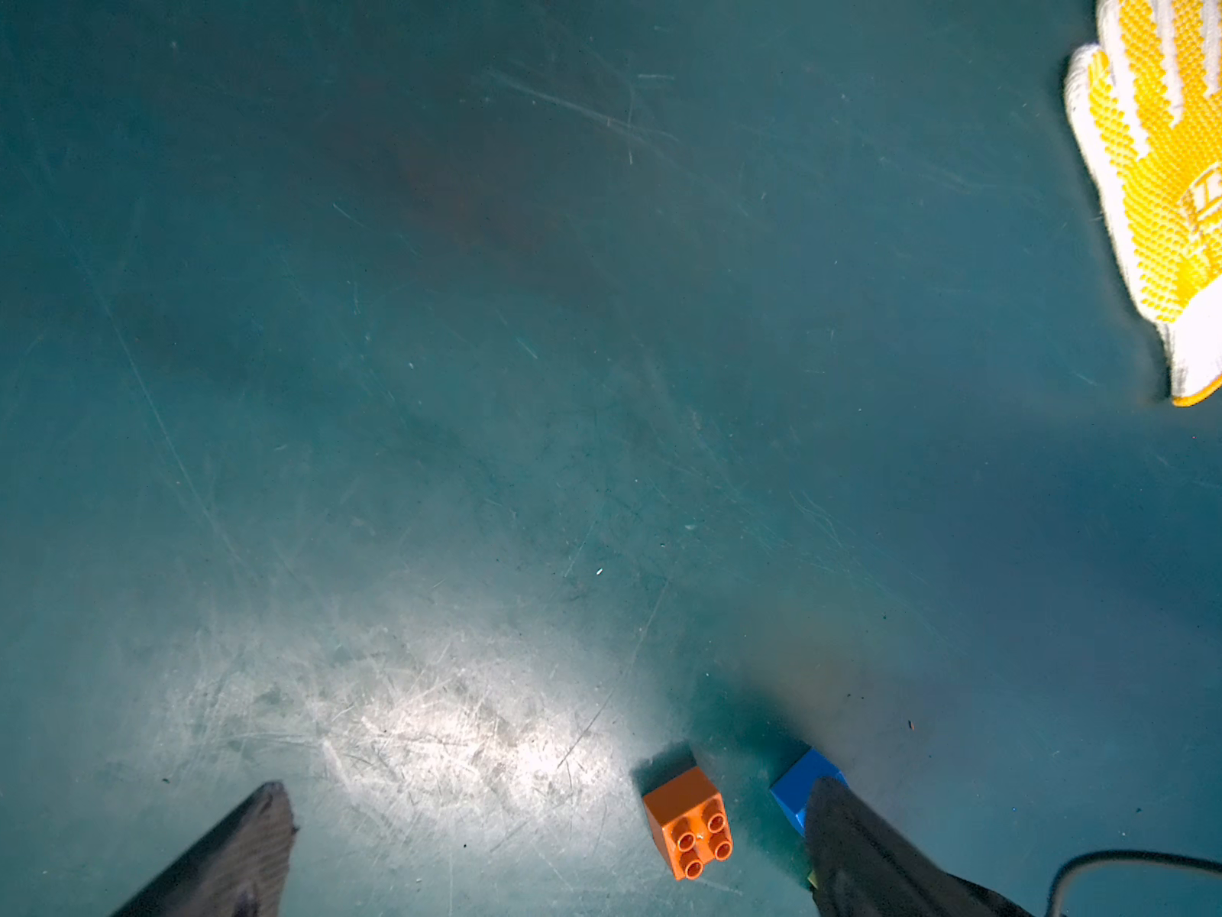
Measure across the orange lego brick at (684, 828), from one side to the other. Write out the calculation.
True span ≈ 3.5 cm
Edges: (656, 845), (723, 806)
Span in pixels = sqrt((723 - 656)^2 + (845 - 806)^2) = 78 px
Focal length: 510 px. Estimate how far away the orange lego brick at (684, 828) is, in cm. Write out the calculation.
Depth = focal length * true span / span in pixels = 510 * 3.5 / 78 = 22.9 cm
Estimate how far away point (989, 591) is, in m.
0.292
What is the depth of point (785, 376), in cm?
22.5
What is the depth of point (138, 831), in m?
0.181
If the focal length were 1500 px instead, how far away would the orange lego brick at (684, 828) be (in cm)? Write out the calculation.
Depth = focal length * true span / span in pixels = 1500 * 3.5 / 78 = 67.3 cm
